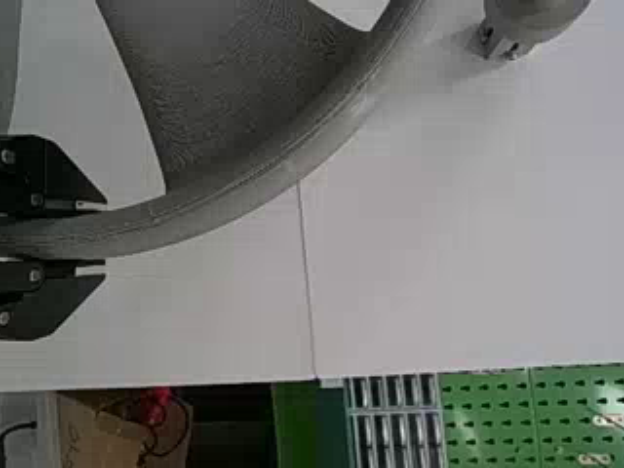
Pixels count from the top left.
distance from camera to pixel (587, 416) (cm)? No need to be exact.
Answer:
I'd say 120 centimeters.
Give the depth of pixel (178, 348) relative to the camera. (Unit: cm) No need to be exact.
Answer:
Somewhere near 39 centimeters.
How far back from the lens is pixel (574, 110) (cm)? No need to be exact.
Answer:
The camera is 39 centimeters from pixel (574, 110).
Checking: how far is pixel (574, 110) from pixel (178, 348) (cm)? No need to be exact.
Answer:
Just about 42 centimeters.
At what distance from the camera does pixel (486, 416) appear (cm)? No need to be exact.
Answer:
About 121 centimeters.
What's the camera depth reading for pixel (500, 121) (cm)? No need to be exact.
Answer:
Estimated at 39 centimeters.
